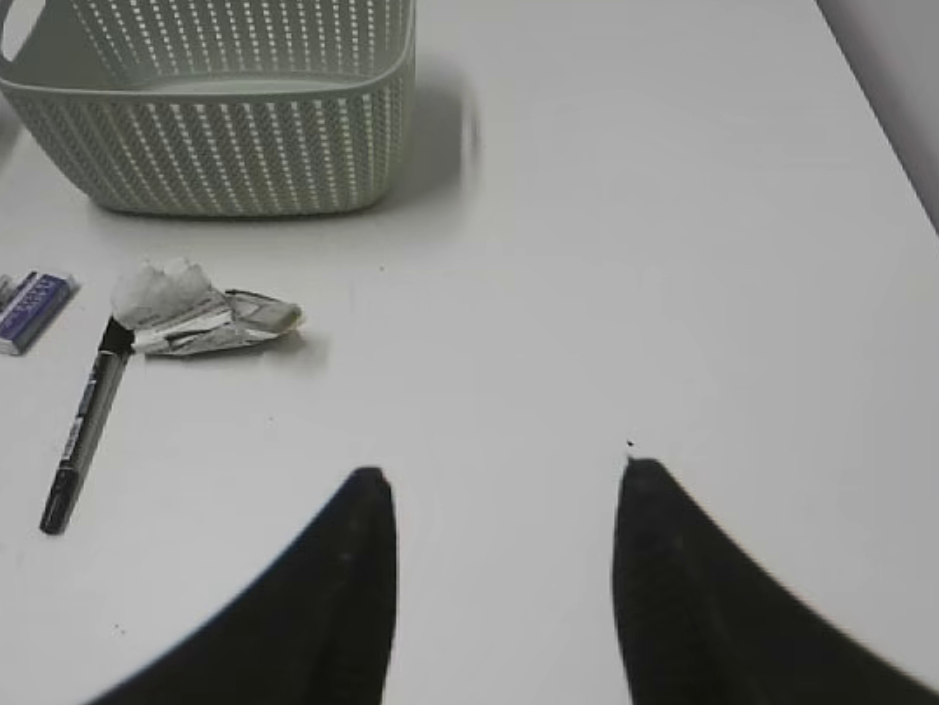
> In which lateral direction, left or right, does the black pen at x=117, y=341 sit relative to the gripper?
left
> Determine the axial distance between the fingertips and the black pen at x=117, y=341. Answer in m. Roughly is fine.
Still 0.28 m.
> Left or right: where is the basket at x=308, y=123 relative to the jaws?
Looks like left.
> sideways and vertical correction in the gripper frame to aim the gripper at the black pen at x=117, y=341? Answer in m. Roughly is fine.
It's 0.18 m to the left and 0.09 m down.
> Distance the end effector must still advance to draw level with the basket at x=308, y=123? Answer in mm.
About 318 mm along the axis.
